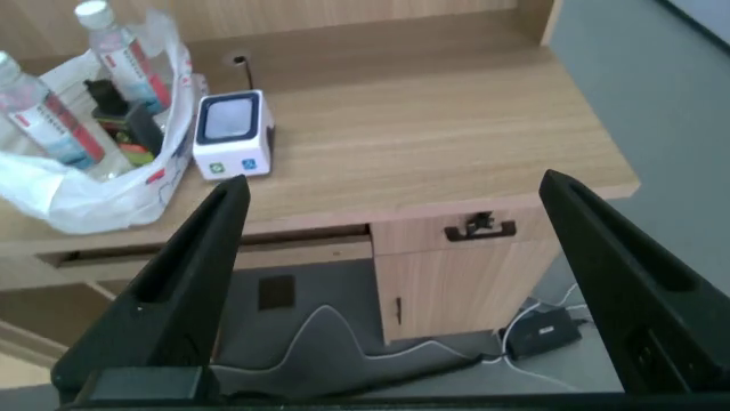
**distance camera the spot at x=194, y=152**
0.461 meters

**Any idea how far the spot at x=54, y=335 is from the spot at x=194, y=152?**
0.741 meters

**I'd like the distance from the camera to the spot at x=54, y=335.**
0.853 meters

